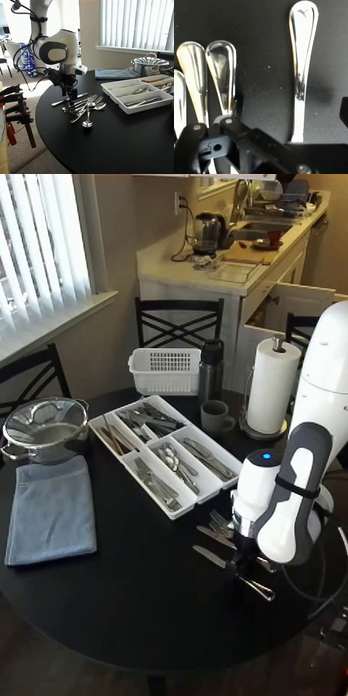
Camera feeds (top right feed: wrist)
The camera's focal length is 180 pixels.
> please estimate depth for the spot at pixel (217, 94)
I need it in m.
0.153m
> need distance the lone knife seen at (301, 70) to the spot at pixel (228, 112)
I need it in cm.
7.4cm
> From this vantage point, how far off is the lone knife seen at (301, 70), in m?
0.155m
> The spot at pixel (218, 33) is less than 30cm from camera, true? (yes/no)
Yes
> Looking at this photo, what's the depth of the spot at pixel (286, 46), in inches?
5.8in
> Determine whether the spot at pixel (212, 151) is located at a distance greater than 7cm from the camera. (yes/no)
Yes
